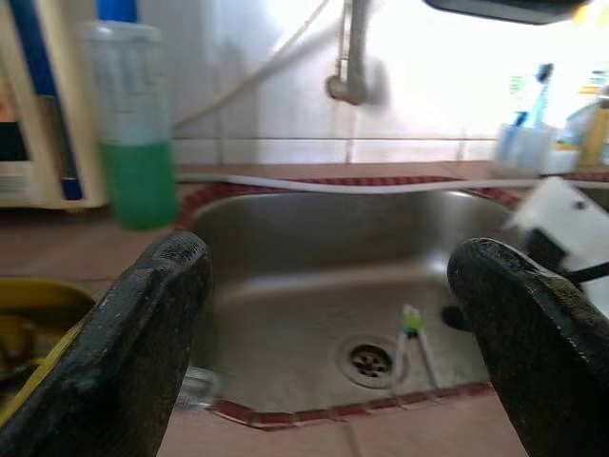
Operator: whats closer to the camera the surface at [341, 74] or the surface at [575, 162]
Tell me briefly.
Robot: It's the surface at [341, 74].
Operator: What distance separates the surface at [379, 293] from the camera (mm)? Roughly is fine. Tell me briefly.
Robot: I'd say 544 mm.
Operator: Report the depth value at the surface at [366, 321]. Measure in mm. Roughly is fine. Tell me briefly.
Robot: Approximately 499 mm.
